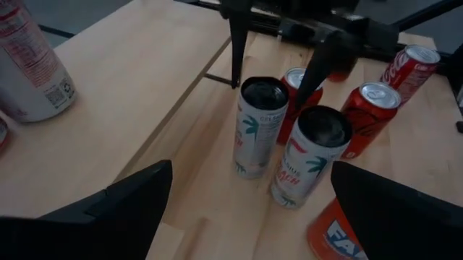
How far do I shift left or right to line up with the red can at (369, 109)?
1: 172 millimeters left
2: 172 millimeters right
2: 172 millimeters right

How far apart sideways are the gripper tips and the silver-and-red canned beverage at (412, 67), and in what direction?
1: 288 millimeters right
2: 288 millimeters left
1: 288 millimeters right

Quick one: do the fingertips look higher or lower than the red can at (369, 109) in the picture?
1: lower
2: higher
1: lower

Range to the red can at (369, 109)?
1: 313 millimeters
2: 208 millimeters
1: 313 millimeters

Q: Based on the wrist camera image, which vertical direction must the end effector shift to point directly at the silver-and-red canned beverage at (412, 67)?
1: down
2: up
2: up

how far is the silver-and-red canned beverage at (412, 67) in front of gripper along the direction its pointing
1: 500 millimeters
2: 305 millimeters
2: 305 millimeters

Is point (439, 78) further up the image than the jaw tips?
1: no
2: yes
2: yes

